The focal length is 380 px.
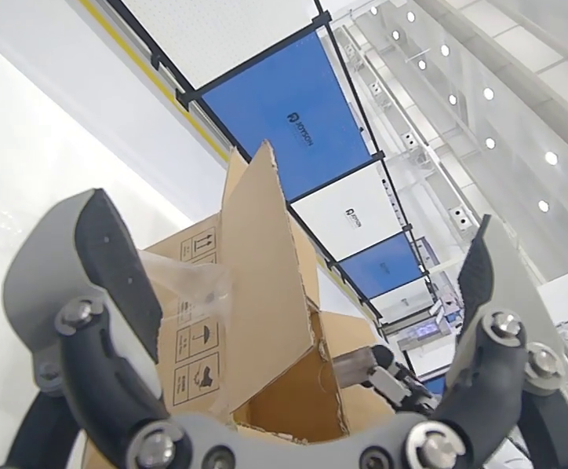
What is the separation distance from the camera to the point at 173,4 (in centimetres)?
211.1

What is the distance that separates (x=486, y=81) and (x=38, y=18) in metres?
9.764

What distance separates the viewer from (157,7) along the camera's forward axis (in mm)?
2110

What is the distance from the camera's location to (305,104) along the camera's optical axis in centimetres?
285.4

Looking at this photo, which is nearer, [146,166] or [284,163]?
[146,166]

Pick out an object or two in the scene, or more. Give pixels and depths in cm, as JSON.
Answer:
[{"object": "box", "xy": [260, 288], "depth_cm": 32.5}]

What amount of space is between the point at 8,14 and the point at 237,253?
5.488 feet

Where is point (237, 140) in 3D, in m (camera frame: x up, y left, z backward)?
(0.769, 0.374, -3.011)

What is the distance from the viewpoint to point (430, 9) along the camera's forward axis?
356.56 inches

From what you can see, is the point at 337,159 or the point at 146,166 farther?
the point at 337,159

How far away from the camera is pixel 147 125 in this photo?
2069 millimetres

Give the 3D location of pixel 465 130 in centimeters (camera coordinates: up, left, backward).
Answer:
(270.3, -472.3, -931.9)

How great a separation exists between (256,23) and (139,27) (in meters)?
0.727

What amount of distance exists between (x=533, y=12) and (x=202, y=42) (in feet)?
29.066

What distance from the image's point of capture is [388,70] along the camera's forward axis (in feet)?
31.401

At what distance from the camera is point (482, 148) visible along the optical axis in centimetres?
909.3

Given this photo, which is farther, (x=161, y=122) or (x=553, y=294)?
(x=553, y=294)

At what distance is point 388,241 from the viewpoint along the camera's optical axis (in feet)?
15.240
